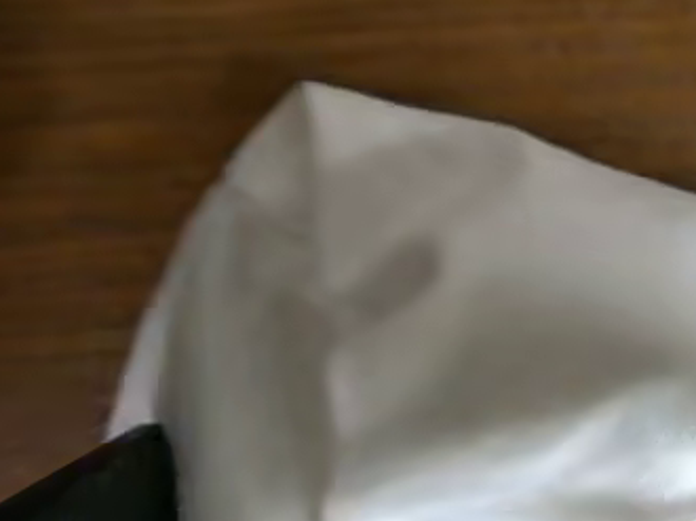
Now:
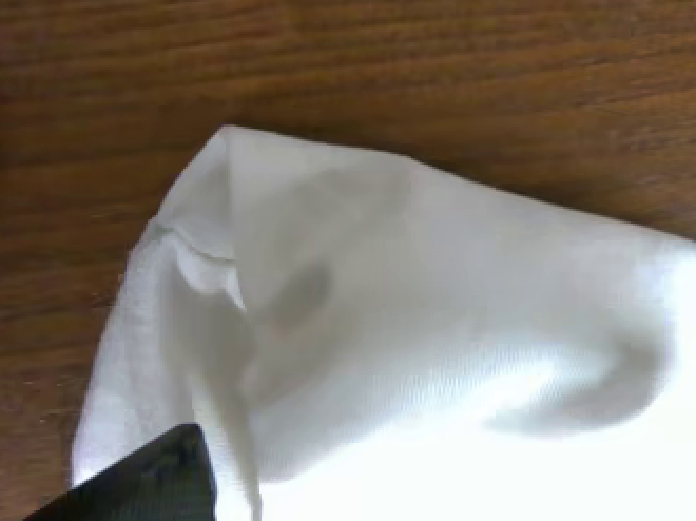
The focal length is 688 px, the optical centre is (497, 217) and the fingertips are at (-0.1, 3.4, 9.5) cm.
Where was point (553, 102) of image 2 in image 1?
[670, 80]
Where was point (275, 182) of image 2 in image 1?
[363, 149]
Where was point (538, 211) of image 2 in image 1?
[671, 198]
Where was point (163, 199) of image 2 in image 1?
[227, 161]
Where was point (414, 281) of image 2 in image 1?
[525, 264]
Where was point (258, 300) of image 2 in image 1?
[338, 276]
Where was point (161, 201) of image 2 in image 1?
[225, 163]
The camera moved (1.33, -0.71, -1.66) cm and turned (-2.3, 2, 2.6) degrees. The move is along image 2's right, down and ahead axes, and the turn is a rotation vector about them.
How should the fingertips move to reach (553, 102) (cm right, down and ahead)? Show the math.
Match in image 1: (670, 80)
Lens distortion: small
With the camera's turn undone = (670, 80) rotated by (2.3, -2, -2.6) degrees = (639, 45)
Shift in x = 639 − 553 = 86 px
Pixels from centre = 639 − 497 = 142 px
Depth = (focal length × move right − pixels from centre × move ahead) ÷ shift = (688 × 1.33 − 142 × (-1.66)) ÷ 86 = (915.04 − (-235.72)) ÷ 86 = 1150.76 ÷ 86 = 13.4 cm
Right of the camera = (x − centre x) × depth ÷ focal length = (553 − 497) × 13.4 ÷ 688 = 1.1 cm
Down from the camera = (y − centre y) × depth ÷ focal length = (102 − 217) × 13.4 ÷ 688 = -2.2 cm
From the fingertips = (right, down, depth) − fingertips = (1.1, -2.2, 13.4) − (-0.1, 3.4, 9.5) = (1.2, -5.6, 3.9) cm
Between the fingers? no
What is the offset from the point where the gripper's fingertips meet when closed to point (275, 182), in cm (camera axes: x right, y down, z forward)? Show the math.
Match in image 1: (363, 149)
Lens distortion: small
With the camera's turn undone = (363, 149) rotated by (2.3, -2, -2.6) degrees = (334, 127)
Shift in x = 334 − 275 = 59 px
Pixels from centre = 334 − 497 = -163 px
Depth = (focal length × move right − pixels from centre × move ahead) ÷ shift = (688 × 1.33 − (-163) × (-1.66)) ÷ 59 = (915.04 − 270.58) ÷ 59 = 644.46 ÷ 59 = 10.9 cm
Right of the camera = (x − centre x) × depth ÷ focal length = (275 − 497) × 10.9 ÷ 688 = -3.5 cm
Down from the camera = (y − centre y) × depth ÷ focal length = (182 − 217) × 10.9 ÷ 688 = -0.6 cm
From the fingertips = (right, down, depth) − fingertips = (-3.5, -0.6, 10.9) − (-0.1, 3.4, 9.5) = (-3.4, -4.0, 1.4) cm
Between the fingers? no
